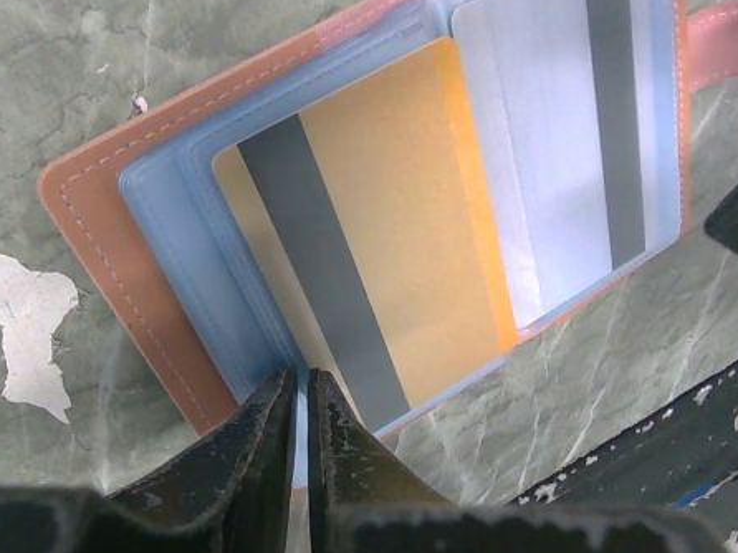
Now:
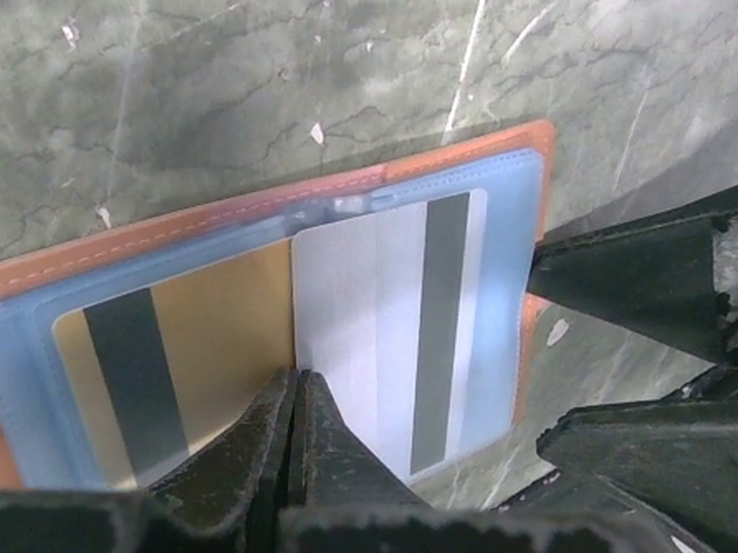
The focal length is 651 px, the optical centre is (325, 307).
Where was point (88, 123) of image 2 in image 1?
[119, 4]
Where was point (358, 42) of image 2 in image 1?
out of view
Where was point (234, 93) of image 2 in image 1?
out of view
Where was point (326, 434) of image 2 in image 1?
on the gripper
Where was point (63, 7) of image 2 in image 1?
out of view
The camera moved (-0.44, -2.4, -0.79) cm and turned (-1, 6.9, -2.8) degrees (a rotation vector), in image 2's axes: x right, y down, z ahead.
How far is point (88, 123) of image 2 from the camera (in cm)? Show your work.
Match in image 1: (119, 4)
Lens distortion: small
Without the rotation = (119, 4) rotated by (1, -6.9, 2.8) degrees = (43, -37)
Disparity in y = -37 - 123 = -160 px
Pixels from centre = -37 - 307 = -344 px
Depth = (focal length · move down - pixels from centre · move ahead) / disparity = (651 · (-2.4) - (-344) · (-0.79)) / (-160) = (-1562.4 - 271.76) / (-160) = -1834.16 / (-160) = 11.5 cm
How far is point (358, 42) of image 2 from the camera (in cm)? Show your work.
Match in image 1: out of view, so can't triangulate
Depth ≈ 13.4 cm
